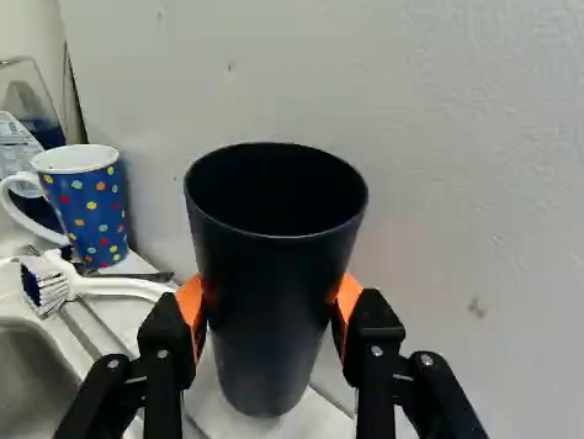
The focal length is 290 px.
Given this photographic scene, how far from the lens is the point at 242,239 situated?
10.3 centimetres

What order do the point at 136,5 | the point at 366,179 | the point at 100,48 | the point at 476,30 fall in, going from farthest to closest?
1. the point at 100,48
2. the point at 136,5
3. the point at 366,179
4. the point at 476,30

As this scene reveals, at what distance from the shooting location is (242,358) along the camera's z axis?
0.151m

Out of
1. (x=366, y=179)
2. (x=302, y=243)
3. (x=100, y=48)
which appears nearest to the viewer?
(x=302, y=243)

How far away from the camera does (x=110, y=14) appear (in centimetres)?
26.8

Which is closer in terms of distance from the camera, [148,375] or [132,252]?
[148,375]

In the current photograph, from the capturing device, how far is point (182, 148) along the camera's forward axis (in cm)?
27.3

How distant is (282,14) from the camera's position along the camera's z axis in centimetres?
17.7

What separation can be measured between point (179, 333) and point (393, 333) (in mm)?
91

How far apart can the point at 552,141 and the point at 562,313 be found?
0.087 meters

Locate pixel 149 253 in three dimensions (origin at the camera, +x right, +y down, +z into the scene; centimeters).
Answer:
(-19.8, 4.8, 39.0)

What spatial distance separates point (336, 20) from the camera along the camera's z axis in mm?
163

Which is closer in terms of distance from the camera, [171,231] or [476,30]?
[476,30]

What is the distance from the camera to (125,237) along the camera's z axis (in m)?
0.379

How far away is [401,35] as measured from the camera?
0.150 meters

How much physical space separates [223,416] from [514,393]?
211 millimetres

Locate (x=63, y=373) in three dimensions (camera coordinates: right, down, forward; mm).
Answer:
(-227, 153, 267)

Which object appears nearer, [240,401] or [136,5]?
[240,401]

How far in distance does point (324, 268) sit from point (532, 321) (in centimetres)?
12.9

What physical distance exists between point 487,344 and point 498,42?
16.0 centimetres

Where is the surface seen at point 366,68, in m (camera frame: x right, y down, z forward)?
(0.039, -0.081, 0.163)

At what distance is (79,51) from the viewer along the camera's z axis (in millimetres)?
326

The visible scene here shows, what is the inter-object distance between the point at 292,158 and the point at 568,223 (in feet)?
0.437
